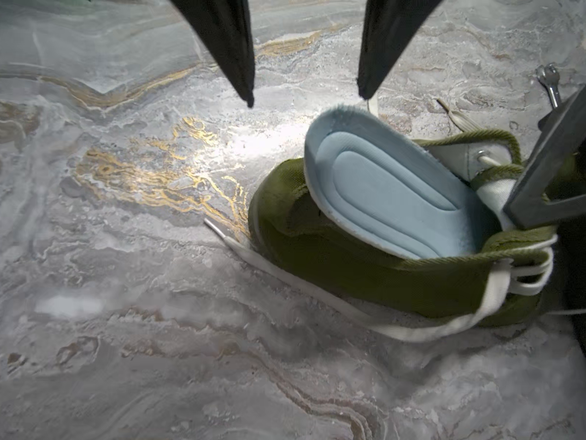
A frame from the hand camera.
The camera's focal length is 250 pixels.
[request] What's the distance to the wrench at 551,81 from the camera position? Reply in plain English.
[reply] Roughly 29.6cm.
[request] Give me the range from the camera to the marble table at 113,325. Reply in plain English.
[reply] 15.9cm from the camera.
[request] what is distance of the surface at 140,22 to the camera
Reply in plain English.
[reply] 21.1cm.
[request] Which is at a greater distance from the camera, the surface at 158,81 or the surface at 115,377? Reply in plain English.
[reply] The surface at 158,81 is the more distant one.
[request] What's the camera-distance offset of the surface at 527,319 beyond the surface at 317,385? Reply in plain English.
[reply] 4.3cm.
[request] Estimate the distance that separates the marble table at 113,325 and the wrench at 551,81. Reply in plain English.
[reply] Estimated: 51.1cm.
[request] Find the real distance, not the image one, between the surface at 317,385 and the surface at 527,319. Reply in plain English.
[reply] Straight line: 20.7cm.
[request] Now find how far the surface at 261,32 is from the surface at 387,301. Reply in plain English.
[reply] Approximately 24.5cm.
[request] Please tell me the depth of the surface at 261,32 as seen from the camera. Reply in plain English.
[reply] I'd say 23.1cm.
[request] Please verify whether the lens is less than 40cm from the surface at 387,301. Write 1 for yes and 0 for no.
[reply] 1
